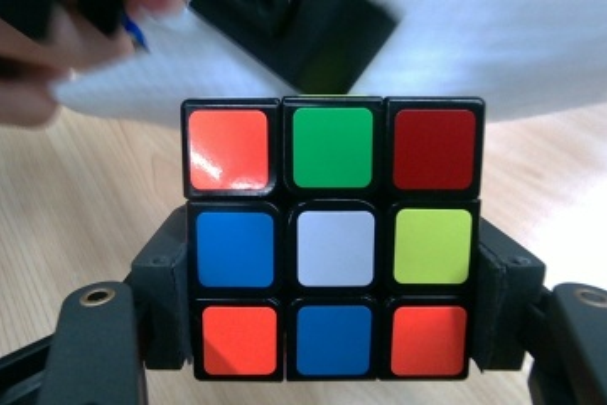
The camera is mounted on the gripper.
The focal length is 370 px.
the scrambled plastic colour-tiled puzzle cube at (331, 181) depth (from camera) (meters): 0.074
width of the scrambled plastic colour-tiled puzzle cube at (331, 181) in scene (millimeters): 59
